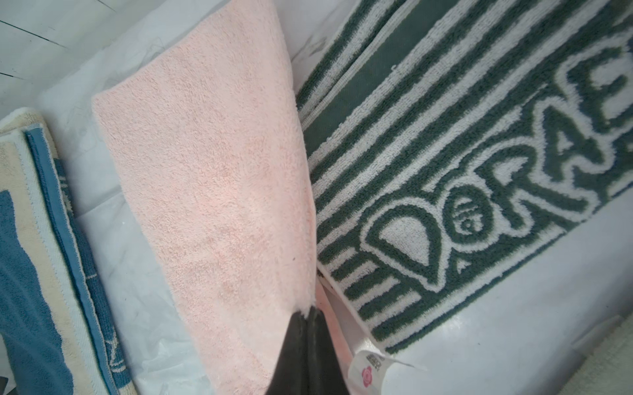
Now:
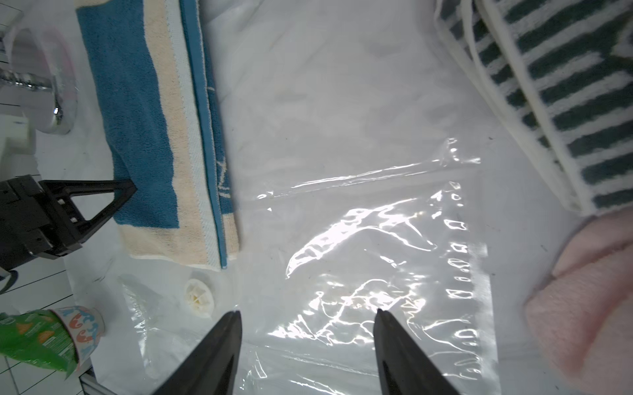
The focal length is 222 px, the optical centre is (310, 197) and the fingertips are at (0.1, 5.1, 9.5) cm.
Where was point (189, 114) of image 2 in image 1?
[70, 305]
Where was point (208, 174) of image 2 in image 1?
[98, 357]
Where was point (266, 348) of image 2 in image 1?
out of view
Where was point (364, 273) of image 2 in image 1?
out of view
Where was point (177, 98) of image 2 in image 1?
[57, 291]
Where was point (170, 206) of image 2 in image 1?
[67, 387]
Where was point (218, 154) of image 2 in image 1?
[107, 334]
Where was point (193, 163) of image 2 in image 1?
[82, 348]
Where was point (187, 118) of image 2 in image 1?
[69, 308]
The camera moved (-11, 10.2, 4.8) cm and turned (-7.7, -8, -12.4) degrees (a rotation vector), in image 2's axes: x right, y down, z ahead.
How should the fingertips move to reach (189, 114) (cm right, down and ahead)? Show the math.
Match in image 1: (70, 305)
Lens distortion: small, but non-square pixels can throw off triangulation
Depth ≈ 24.5 cm
Right of the camera ≈ -13.4 cm
Down from the camera ≈ -8.6 cm
From the fingertips = (right, down, depth) - fingertips = (-13.4, -8.6, 24.5) - (0.1, 5.1, 9.5) = (-13.5, -13.7, 15.0) cm
Would the fingertips close on that exact spot? no
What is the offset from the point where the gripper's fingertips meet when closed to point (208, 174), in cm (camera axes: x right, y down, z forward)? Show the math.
Match in image 1: (98, 357)
Lens distortion: small, but non-square pixels can throw off triangulation
Depth ≈ 24.8 cm
Right of the camera ≈ -11.4 cm
Down from the camera ≈ -2.4 cm
From the fingertips = (right, down, depth) - fingertips = (-11.4, -2.4, 24.8) - (0.1, 5.1, 9.5) = (-11.5, -7.5, 15.3) cm
Would the fingertips close on that exact spot? no
